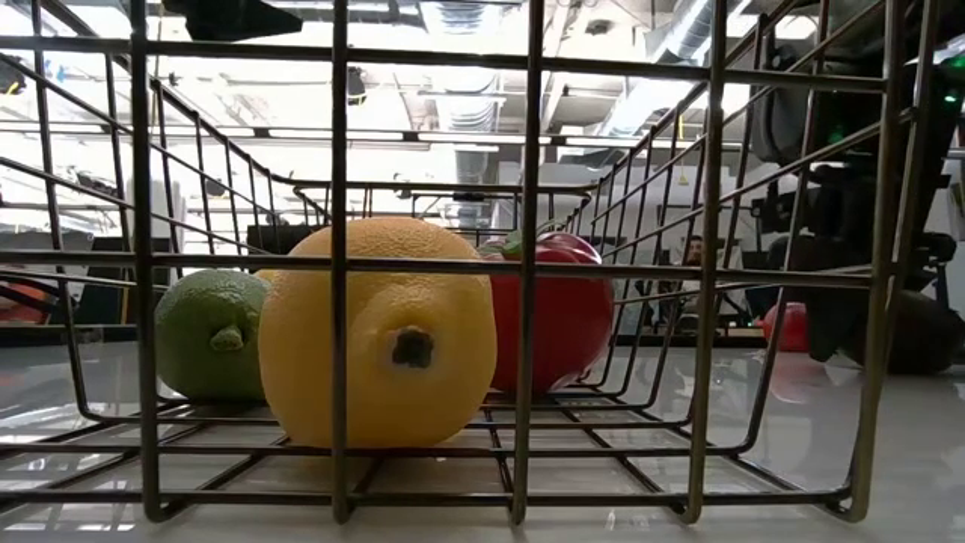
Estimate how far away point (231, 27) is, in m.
0.451
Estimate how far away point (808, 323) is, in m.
0.378
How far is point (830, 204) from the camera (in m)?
0.372
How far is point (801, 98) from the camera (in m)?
0.313
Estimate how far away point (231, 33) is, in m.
0.452
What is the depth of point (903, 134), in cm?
33.0
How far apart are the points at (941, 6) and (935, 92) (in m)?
0.052
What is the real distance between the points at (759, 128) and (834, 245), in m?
0.095
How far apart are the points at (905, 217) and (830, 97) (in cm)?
11.0
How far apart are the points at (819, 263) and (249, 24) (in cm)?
50.6
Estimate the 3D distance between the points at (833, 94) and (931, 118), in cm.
7.7
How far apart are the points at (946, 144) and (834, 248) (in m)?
0.111
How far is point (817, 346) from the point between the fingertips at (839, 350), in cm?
4.1
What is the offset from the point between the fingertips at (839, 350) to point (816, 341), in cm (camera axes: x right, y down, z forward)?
-3.4, -1.1, -2.3
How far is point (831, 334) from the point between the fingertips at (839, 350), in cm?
5.1
